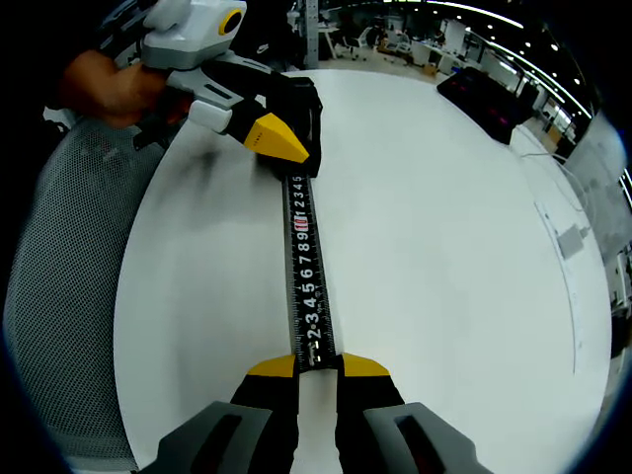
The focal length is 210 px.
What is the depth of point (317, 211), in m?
0.177
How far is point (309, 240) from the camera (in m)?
0.135
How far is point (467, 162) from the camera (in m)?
0.214
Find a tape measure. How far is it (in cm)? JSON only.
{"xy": [314, 350], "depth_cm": 10.2}
